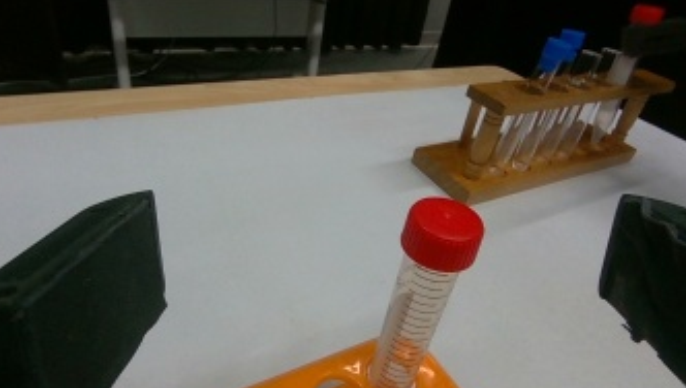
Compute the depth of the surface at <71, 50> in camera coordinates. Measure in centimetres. 184.9 centimetres
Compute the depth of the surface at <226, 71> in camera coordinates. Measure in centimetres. 201.3 centimetres
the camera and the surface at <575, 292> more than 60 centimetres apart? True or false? false
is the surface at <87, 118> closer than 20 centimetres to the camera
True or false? false
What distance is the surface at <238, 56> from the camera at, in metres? 2.175 metres
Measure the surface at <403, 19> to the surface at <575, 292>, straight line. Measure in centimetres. 254.1 centimetres
